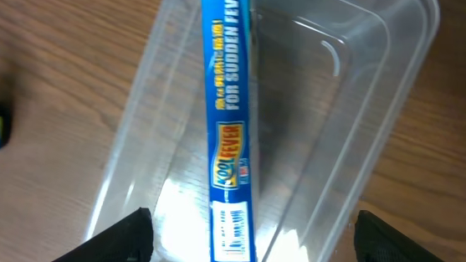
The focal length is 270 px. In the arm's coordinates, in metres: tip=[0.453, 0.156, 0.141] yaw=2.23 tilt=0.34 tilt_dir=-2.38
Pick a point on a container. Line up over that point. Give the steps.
Container: pixel (347, 32)
Going straight down, the gripper lands at: (255, 193)
Error right in the image ≈ 0.073 m
Error up in the image ≈ 0.107 m
Image right, in the arm's axes = (cos(yaw), sin(yaw)) = (cos(2.23), sin(2.23)) = (-0.612, 0.790)
Image up, in the arm's axes = (-sin(yaw), cos(yaw)) = (-0.790, -0.612)
Move = error right × image right + error up × image up = 0.073 × (-0.612, 0.790) + 0.107 × (-0.790, -0.612) = (-0.129, -0.008) m
Goal = tip + move = (0.453, 0.156) + (-0.129, -0.008) = (0.324, 0.148) m
Distance to move = √((-0.129)² + (-0.008)²) = 0.129 m
Lined up to begin with (within 0.02 m)? 0.129 ≥ 0.02, so no
